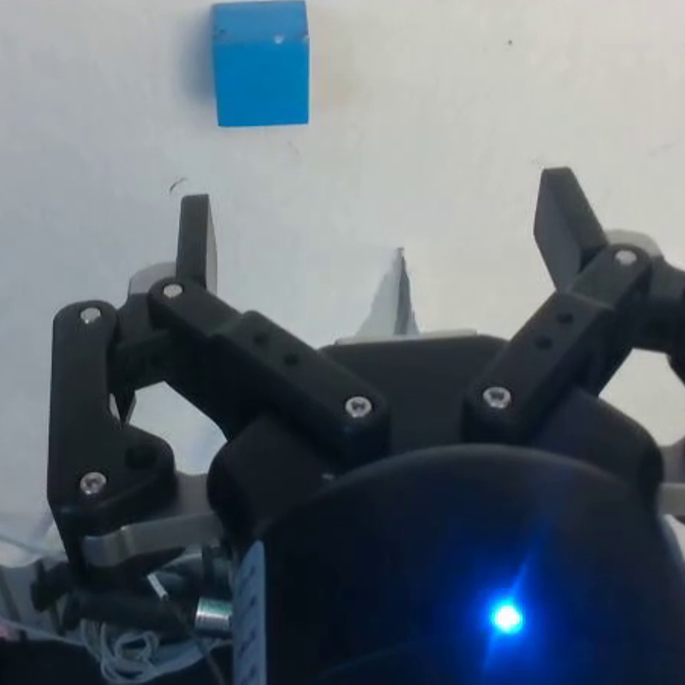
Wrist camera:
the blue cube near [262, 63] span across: 5 cm
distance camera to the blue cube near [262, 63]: 48 cm
